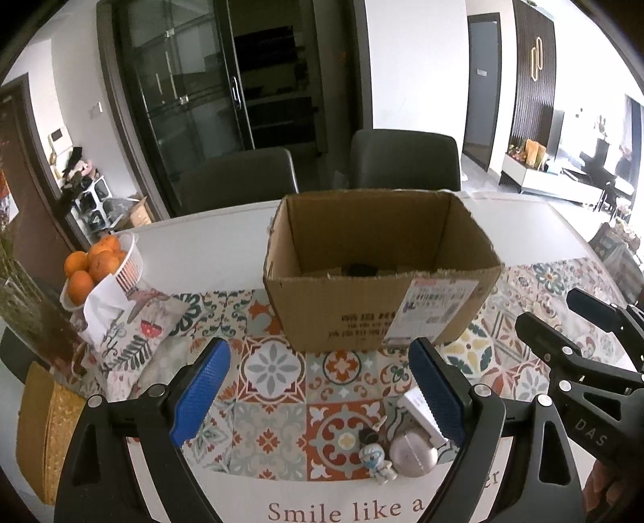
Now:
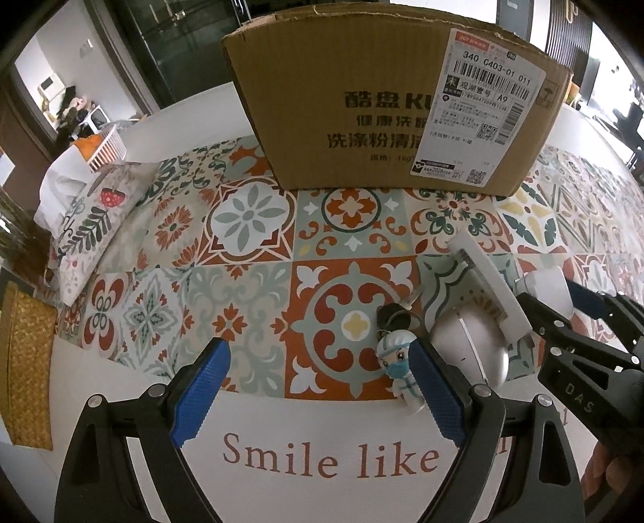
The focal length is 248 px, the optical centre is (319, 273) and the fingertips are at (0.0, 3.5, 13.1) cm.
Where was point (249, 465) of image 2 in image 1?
[286, 520]
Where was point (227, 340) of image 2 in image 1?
[268, 450]
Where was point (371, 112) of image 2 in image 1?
[357, 322]
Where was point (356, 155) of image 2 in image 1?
[346, 339]
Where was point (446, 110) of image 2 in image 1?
[405, 316]
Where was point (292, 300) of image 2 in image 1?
[308, 428]
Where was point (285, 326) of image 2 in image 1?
[305, 442]
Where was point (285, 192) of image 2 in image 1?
[297, 352]
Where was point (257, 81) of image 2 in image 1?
[286, 307]
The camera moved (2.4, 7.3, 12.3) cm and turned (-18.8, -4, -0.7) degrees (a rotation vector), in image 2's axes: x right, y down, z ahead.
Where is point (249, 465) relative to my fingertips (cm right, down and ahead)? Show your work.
Match in image 1: (286, 520)
Lens distortion: too large to triangulate
Depth ≈ 12.9 cm
Right of the camera ≈ -4.9 cm
Down from the camera ≈ 13.4 cm
Offset = (right, down, depth) − fingertips = (-4.9, 13.4, 12.9) − (0.0, 3.5, 13.1) = (-4.9, 9.9, -0.2) cm
Between the fingers? no
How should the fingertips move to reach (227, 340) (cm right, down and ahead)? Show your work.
Match in image 1: (268, 450)
Lens distortion: too large to triangulate
Depth ≈ 17.1 cm
Right of the camera ≈ -6.8 cm
Down from the camera ≈ 5.0 cm
Offset = (right, down, depth) − fingertips = (-6.8, 5.0, 17.1) − (0.0, 3.5, 13.1) = (-6.8, 1.5, 4.0) cm
Between the fingers? no
